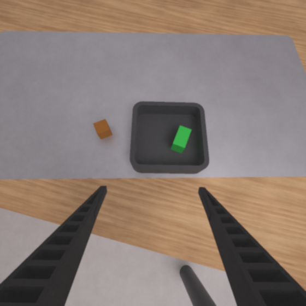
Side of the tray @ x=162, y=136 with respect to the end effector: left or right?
I'm going with right.
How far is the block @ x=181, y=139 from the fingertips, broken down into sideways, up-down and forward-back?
Approximately 4.3 centimetres right, 0.7 centimetres up and 11.2 centimetres forward.
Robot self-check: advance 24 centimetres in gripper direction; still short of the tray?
No.
